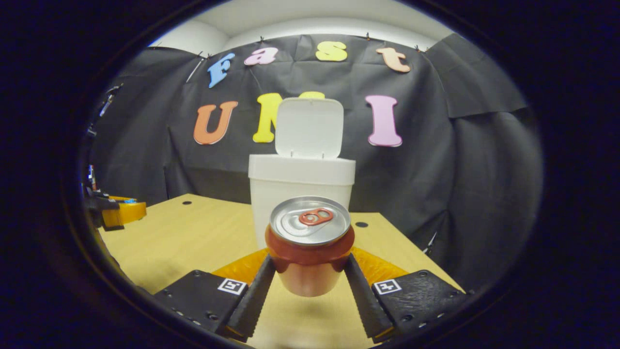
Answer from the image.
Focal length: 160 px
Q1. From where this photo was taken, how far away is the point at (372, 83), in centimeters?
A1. The camera sees the point at (372, 83) at a depth of 63.2 cm.

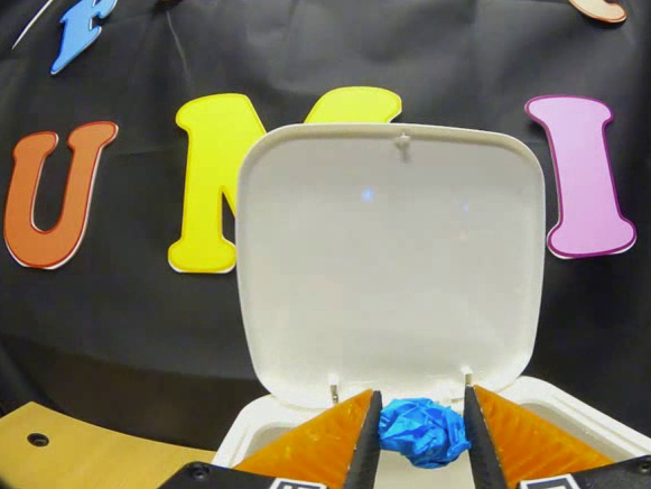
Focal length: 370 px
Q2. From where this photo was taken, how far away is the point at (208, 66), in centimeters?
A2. The camera sees the point at (208, 66) at a depth of 49.3 cm.

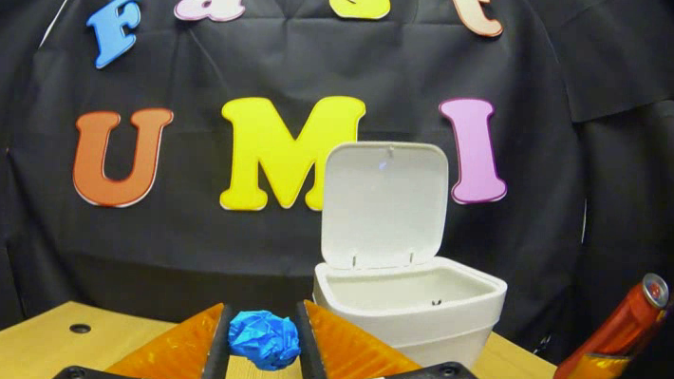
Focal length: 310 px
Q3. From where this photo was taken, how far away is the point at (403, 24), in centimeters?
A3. The camera sees the point at (403, 24) at a depth of 74.0 cm.

